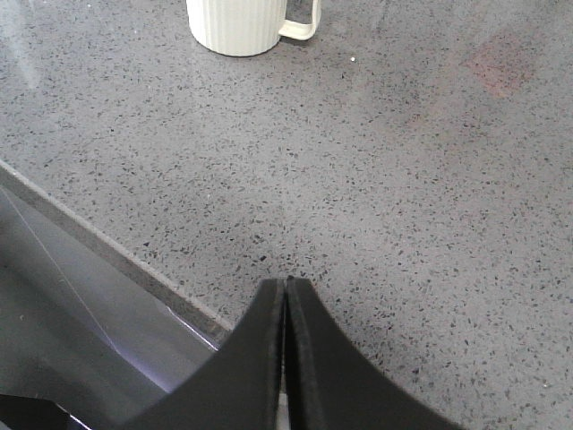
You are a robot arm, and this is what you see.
Q1. Estimate depth: the spot at pixel (61, 95).
[1] 18.5 centimeters
[2] 30.6 centimeters
[3] 11.2 centimeters
A1. 2

Q2. I'm checking: the spot at pixel (529, 228) further than 10 centimeters from the camera?
[1] Yes
[2] No
A2. 1

Q3. What is the Euclidean distance between the spot at pixel (331, 301) and the spot at pixel (55, 216)?
[1] 9.8 centimeters
[2] 5.7 centimeters
[3] 16.8 centimeters
[4] 28.7 centimeters
A3. 3

Q4. How far is the spot at pixel (492, 204) from me, looking through this camera?
[1] 58.7 centimeters
[2] 28.6 centimeters
A4. 2

Q5. Straight-line distance, the spot at pixel (492, 204) to the spot at pixel (61, 95)?
[1] 13.9 centimeters
[2] 63.9 centimeters
[3] 6.5 centimeters
[4] 29.8 centimeters
A5. 4

Q6. Find the distance between the spot at pixel (525, 136) and the spot at pixel (226, 180).
[1] 10.6 centimeters
[2] 22.3 centimeters
A6. 2

